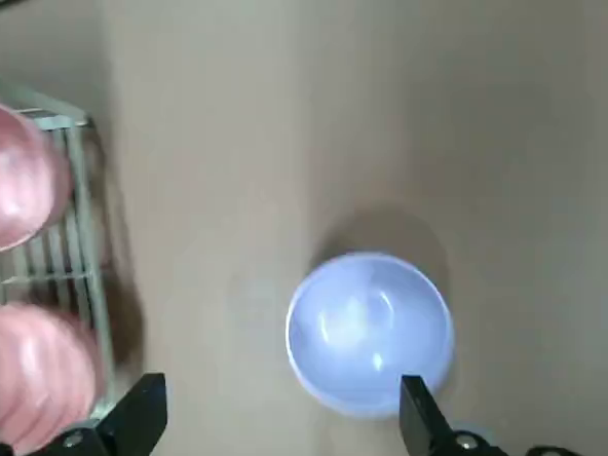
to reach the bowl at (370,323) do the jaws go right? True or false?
true
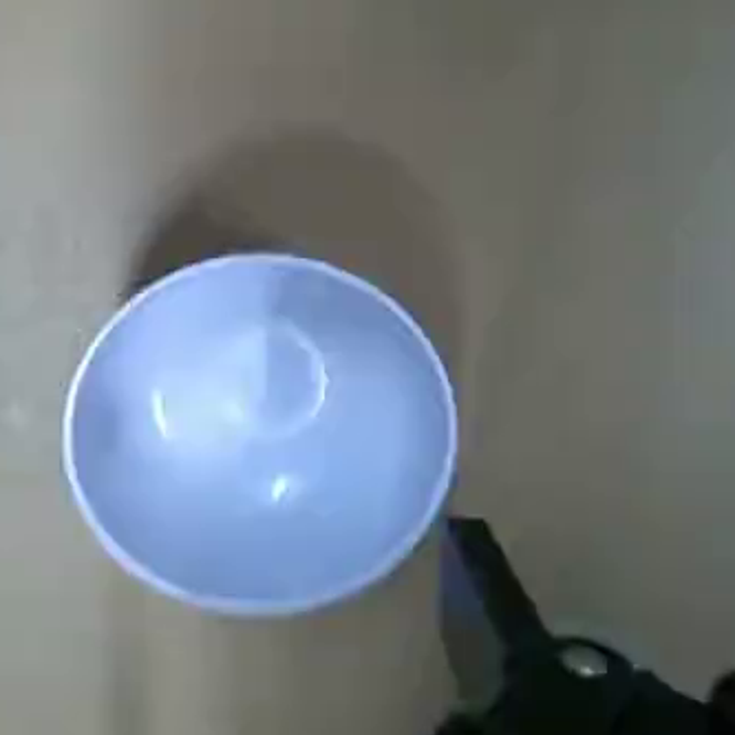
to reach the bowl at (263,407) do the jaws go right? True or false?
true
